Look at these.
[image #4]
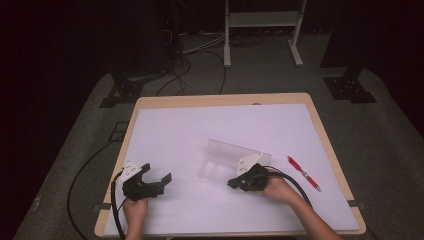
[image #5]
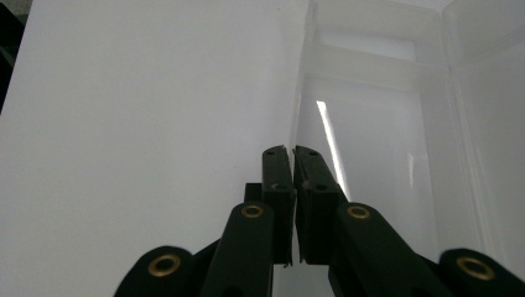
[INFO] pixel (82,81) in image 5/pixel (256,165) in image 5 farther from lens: pixel (82,81) in image 5
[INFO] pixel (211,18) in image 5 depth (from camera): 17.5 cm
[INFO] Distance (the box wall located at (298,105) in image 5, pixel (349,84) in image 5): 3.6 cm
